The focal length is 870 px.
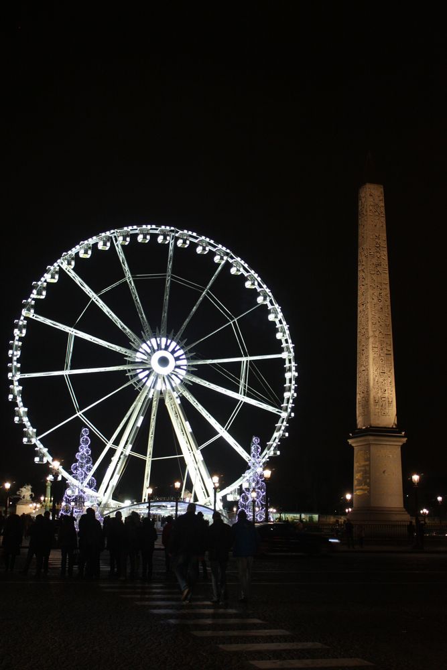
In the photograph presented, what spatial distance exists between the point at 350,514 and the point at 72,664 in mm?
33969

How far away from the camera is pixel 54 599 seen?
514 inches

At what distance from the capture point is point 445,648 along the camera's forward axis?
9.33 metres

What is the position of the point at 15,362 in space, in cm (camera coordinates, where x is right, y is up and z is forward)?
(-881, -118, 3681)

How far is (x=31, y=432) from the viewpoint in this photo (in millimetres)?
36875

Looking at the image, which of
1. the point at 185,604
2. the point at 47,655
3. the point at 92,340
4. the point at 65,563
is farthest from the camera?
the point at 92,340

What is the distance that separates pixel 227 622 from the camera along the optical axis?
11078mm

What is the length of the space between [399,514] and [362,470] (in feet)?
8.32

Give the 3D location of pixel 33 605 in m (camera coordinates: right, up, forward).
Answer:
(-2.68, -3.83, 12.28)

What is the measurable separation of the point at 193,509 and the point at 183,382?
79.9ft

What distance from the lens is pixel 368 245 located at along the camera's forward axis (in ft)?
131

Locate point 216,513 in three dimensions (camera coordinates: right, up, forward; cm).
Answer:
(-13, -304, 1477)

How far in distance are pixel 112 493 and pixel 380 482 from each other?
1230cm

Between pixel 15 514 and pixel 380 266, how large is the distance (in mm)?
24116

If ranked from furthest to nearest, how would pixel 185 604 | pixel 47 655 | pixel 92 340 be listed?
pixel 92 340 > pixel 185 604 > pixel 47 655

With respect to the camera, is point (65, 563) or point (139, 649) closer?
point (139, 649)

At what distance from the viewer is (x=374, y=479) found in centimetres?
3903

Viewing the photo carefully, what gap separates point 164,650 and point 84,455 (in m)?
38.4

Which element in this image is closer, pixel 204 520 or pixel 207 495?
pixel 204 520

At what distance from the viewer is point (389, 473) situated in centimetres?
3925

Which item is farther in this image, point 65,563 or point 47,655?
point 65,563

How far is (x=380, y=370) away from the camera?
38.4 m

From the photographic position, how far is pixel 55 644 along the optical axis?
885cm
